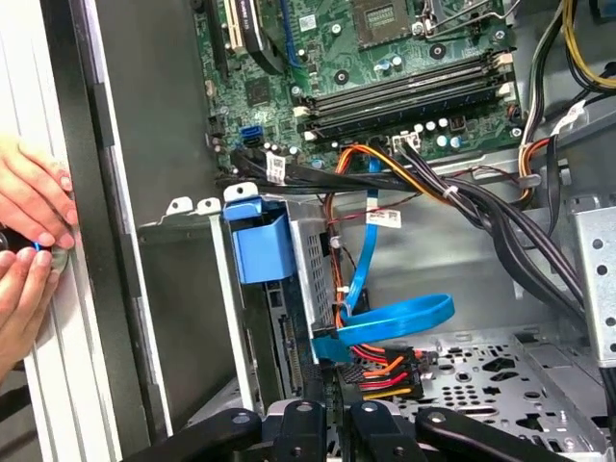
* **point [453, 254] distance from viewpoint:** 31 cm
* **point [99, 181] distance from viewpoint:** 18 cm
* **point [460, 356] distance from viewpoint:** 29 cm
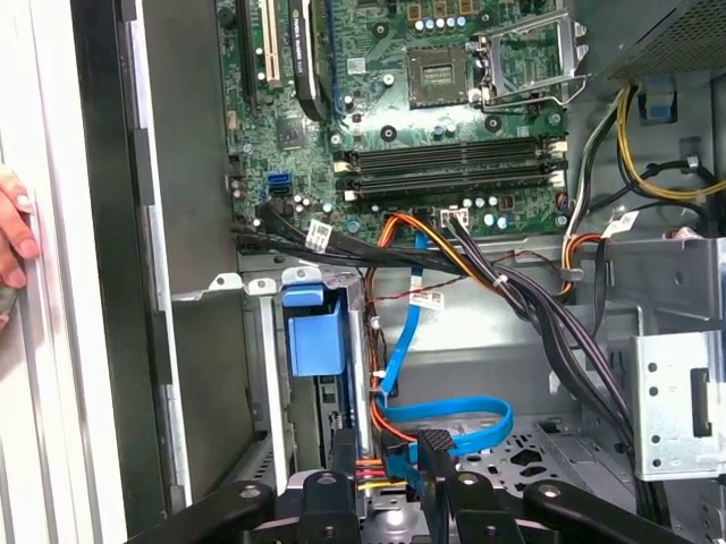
* **point [218, 176] distance from viewpoint:** 31 cm
* **point [57, 478] distance from viewpoint:** 38 cm
* **point [488, 360] distance from viewpoint:** 35 cm
